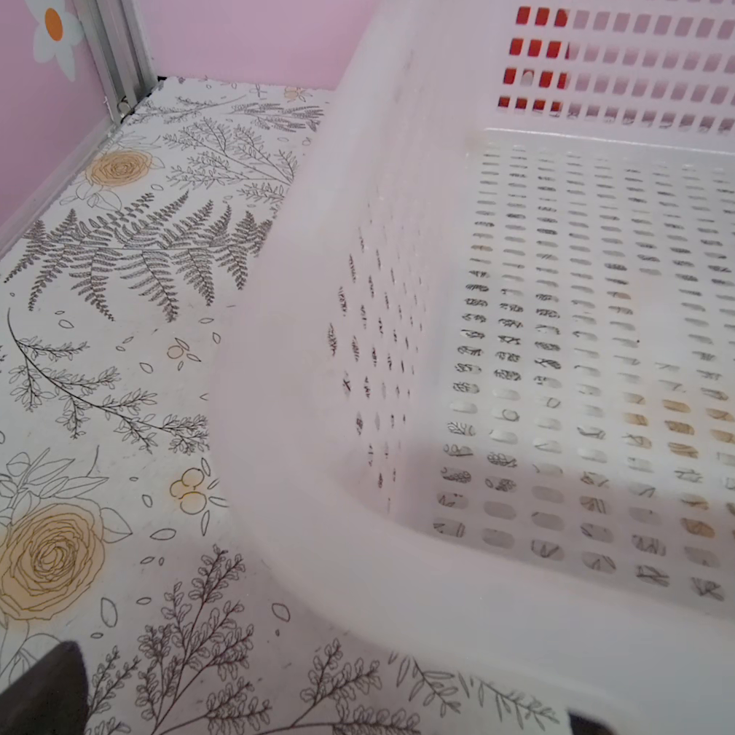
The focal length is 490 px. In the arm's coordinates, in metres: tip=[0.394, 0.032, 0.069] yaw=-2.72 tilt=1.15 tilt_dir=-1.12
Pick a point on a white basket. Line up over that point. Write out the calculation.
White basket: pixel (633, 390)
Where the gripper would land: (334, 720)
Gap right in the picture ~ 0.120 m
Gap up in the picture ~ 0.102 m
Picture right, in the arm's axes = (cos(yaw), sin(yaw)) = (cos(-2.72), sin(-2.72)) = (-0.912, -0.409)
Picture up, in the arm's axes = (-sin(yaw), cos(yaw)) = (0.409, -0.912)
Move = gap right * picture right + gap up * picture up = 0.120 * (-0.912, -0.409) + 0.102 * (0.409, -0.912) = (-0.068, -0.142) m
Goal = tip + move = (0.394, 0.032) + (-0.068, -0.142) = (0.326, -0.110) m
Length of the move = sqrt((-0.068)**2 + (-0.142)**2) = 0.157 m
Lined up already (within 0.02 m)? 0.157 >= 0.02, so no
